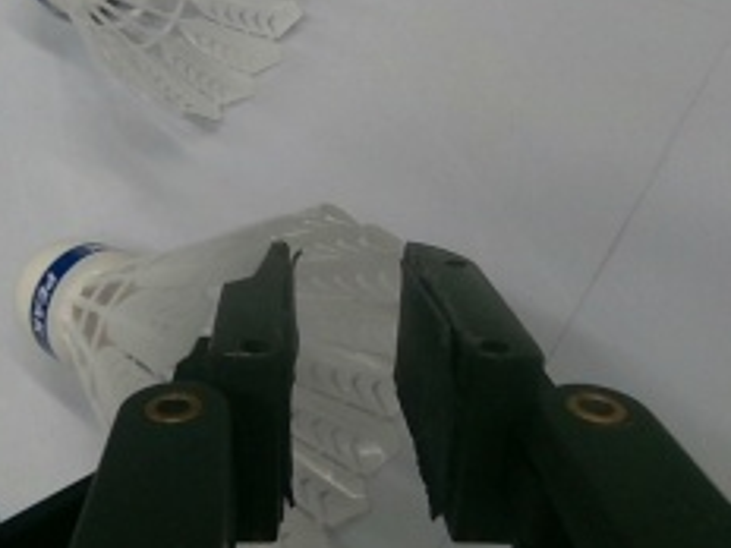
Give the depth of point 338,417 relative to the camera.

about 12.2 centimetres

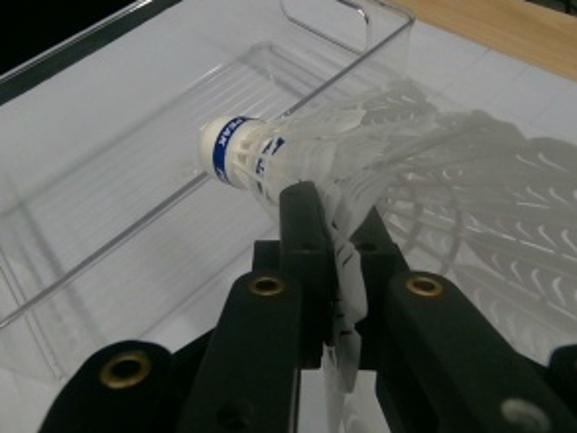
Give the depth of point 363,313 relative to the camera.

about 8.0 centimetres

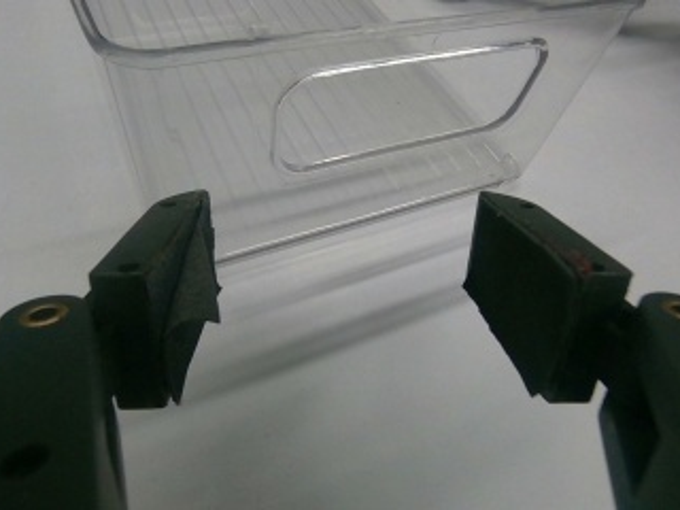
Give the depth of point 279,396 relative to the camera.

about 13.3 centimetres

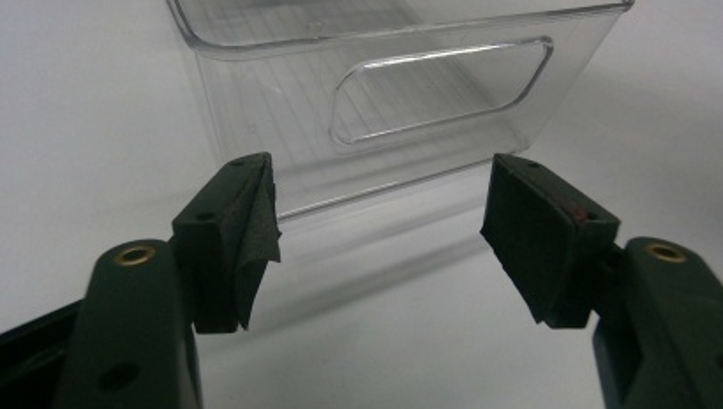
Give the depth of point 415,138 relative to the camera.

about 19.4 centimetres

